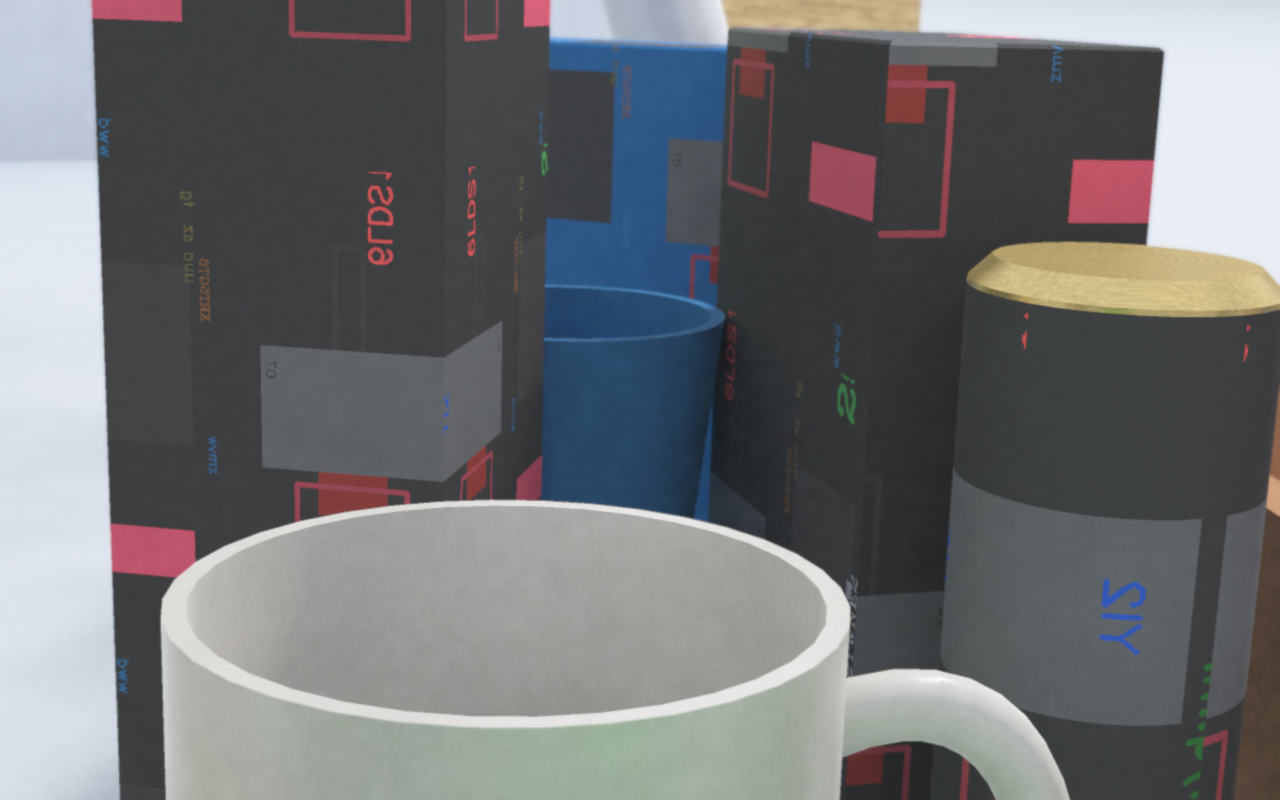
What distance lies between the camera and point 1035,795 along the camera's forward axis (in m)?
0.249

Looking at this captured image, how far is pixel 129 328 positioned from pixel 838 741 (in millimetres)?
157

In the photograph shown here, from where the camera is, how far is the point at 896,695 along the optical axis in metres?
0.244

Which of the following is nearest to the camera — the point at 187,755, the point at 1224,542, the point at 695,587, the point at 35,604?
the point at 187,755

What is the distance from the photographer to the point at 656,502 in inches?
16.21

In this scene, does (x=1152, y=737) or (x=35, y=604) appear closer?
(x=1152, y=737)

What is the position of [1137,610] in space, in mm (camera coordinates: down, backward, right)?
(34, -295, 81)

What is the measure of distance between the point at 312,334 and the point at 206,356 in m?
0.020

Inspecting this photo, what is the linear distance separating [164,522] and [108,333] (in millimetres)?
35

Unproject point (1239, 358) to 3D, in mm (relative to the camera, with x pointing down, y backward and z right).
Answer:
(-7, -289, 95)

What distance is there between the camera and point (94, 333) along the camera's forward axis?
913 millimetres

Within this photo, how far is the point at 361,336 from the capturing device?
312mm

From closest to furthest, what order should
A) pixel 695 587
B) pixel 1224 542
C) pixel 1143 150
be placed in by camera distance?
pixel 695 587 → pixel 1224 542 → pixel 1143 150

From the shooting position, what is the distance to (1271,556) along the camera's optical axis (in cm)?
37.6

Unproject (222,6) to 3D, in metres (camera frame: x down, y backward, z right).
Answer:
(-0.066, -0.305, -0.070)

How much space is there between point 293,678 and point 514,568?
0.037 metres

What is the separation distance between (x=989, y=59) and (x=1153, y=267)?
0.195 ft

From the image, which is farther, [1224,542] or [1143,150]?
[1143,150]

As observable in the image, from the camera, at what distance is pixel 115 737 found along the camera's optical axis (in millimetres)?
430

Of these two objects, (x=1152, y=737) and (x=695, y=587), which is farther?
(x=1152, y=737)

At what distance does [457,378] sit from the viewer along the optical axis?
12.57 inches

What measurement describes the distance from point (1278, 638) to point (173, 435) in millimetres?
224

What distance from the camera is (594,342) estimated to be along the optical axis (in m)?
0.391
